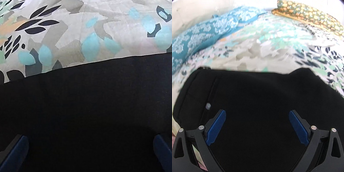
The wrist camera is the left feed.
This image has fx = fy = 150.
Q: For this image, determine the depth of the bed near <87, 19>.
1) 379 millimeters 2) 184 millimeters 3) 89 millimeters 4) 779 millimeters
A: 2
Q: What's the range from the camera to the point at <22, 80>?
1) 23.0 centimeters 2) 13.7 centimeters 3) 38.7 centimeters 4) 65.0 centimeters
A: 2
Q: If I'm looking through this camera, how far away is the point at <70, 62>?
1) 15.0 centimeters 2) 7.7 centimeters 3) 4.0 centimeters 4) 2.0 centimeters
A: 1
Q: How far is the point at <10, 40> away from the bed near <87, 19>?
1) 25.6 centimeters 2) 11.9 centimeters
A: 2
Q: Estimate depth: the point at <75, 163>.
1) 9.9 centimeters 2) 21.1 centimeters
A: 1
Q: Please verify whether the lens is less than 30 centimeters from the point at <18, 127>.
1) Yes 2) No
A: 1
